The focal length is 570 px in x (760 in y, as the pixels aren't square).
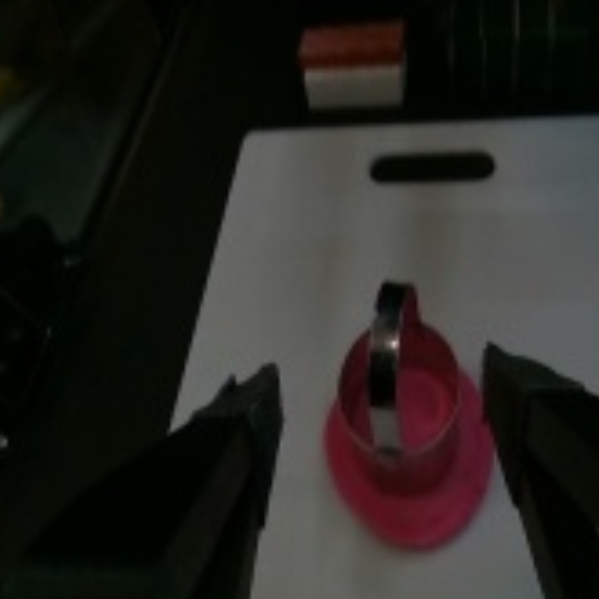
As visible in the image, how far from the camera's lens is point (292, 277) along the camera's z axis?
14.18 inches

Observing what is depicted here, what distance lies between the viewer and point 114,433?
33.7cm

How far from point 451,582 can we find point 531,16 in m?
0.278

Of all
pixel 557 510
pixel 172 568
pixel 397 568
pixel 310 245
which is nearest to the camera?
pixel 172 568

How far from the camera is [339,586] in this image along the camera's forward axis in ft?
0.858

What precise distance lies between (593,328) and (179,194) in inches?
11.34

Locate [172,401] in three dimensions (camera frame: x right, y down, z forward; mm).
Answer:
(-73, 45, 338)

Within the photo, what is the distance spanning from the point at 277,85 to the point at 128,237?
149mm

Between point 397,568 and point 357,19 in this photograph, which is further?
point 357,19

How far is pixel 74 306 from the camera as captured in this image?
395mm

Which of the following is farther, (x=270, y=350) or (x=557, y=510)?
(x=270, y=350)

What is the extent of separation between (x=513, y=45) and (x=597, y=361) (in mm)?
175

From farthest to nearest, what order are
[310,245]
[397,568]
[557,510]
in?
[310,245]
[397,568]
[557,510]

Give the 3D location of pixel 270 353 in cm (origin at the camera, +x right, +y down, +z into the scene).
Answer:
(-1.6, 2.4, 33.6)

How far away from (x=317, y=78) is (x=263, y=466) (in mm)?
323

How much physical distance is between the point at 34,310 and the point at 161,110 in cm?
16.7

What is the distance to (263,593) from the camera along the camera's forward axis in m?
0.269

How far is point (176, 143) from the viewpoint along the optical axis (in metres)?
0.458

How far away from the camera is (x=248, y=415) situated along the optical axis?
0.115m

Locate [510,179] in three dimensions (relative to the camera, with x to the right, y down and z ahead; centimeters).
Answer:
(13.4, -5.7, 35.2)

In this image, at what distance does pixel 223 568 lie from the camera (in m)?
0.113

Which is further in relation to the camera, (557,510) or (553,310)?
(553,310)

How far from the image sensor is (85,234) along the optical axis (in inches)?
16.56
